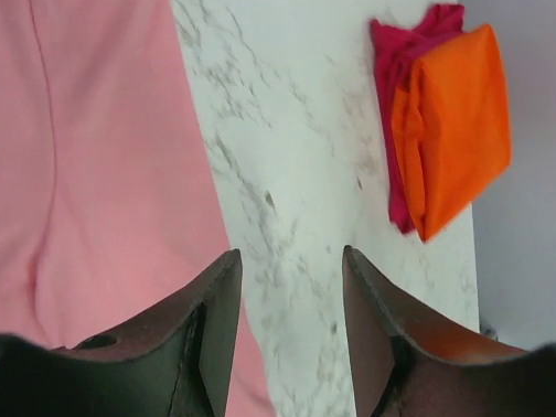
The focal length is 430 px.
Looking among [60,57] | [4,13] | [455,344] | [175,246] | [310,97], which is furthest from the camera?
[310,97]

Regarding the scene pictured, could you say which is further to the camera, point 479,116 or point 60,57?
point 479,116

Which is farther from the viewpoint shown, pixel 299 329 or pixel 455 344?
pixel 299 329

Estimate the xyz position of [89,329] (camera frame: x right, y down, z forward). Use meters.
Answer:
(-0.116, 0.074, 0.270)

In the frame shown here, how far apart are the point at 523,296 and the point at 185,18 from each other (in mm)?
707

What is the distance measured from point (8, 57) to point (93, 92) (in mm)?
45

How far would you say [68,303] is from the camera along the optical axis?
260 millimetres

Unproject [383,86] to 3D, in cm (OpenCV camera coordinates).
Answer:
(11.1, -12.9, 45.0)

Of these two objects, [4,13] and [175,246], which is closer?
[4,13]

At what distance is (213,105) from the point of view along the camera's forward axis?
0.318 metres

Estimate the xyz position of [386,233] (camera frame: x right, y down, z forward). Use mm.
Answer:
(126, 29, 498)

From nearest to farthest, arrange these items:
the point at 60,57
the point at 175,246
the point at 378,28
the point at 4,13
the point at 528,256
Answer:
1. the point at 4,13
2. the point at 60,57
3. the point at 175,246
4. the point at 378,28
5. the point at 528,256

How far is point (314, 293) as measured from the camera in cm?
41.7

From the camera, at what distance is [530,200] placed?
2.166ft

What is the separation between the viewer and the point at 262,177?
358 mm

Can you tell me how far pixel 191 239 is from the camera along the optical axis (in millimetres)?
315

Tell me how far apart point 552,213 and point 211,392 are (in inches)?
27.62

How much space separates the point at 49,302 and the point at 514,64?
2.146 ft

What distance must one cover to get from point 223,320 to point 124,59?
8.47 inches

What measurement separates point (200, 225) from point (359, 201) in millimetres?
197

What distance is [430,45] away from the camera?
448mm

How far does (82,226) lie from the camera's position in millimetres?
262

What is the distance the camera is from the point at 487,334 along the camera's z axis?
802 millimetres
